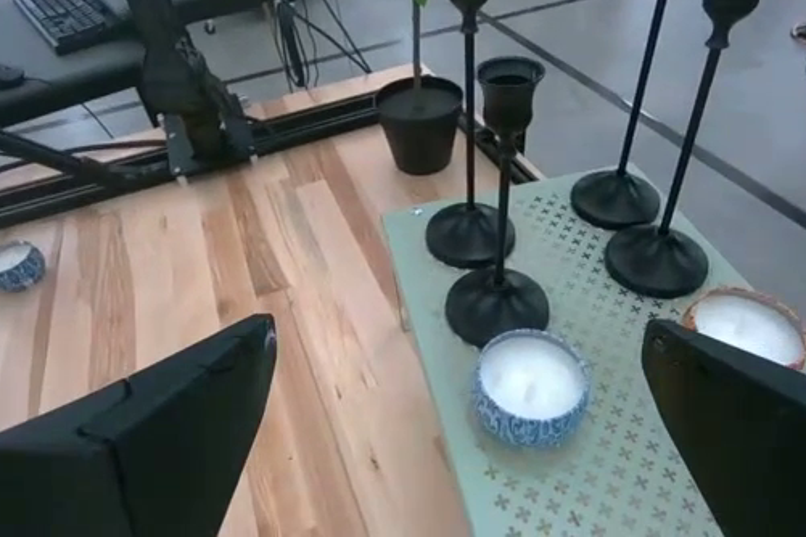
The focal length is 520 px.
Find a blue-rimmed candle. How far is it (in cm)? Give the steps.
Position in the image: (531, 383)
Endpoints: (531, 330), (531, 446)
Size in pixels = 446 − 330 = 116 px
True size ≈ 6.4 cm
Distance from the camera = focal length × true size ÷ size in pixels = 520 × 6.4 ÷ 116 = 28.7 cm
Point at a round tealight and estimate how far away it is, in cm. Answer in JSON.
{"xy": [13, 266], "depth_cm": 60.2}
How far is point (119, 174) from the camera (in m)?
0.734
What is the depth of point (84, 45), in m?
0.980
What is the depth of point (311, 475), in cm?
43.6
